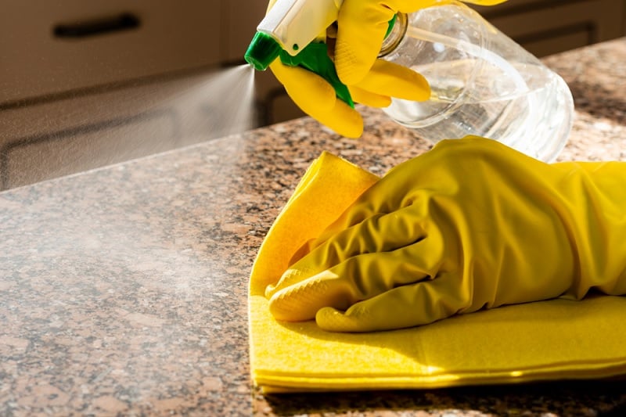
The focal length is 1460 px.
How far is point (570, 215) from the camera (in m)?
1.563
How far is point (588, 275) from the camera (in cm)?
157.0
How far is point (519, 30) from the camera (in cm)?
264.6
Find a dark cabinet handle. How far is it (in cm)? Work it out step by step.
Pixel: (97, 26)
Edge pixels: (52, 32), (139, 20)
Span in pixels = sqrt((139 - 52)^2 + (32 - 20)^2) = 88 px
Real span: about 12.0 cm
Depth = focal length * real span / span in pixels = 1460 * 12.0 / 88 = 199.1 cm
